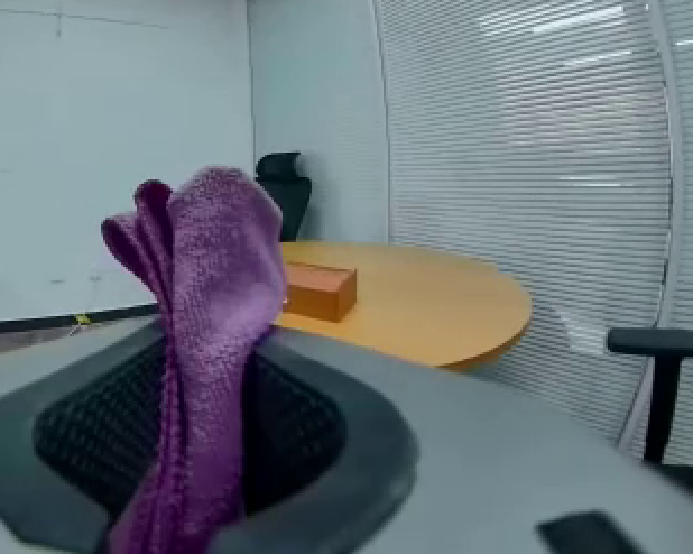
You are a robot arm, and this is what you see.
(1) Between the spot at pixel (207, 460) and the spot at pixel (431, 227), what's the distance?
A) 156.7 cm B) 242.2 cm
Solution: A)
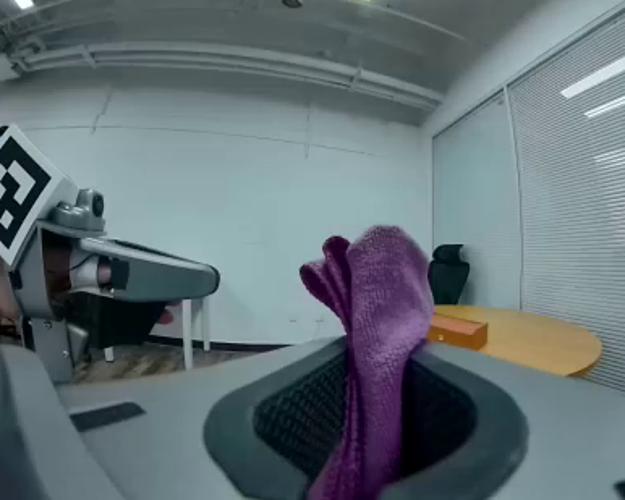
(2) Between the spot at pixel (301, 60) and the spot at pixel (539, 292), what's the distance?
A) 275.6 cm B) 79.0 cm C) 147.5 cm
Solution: A)
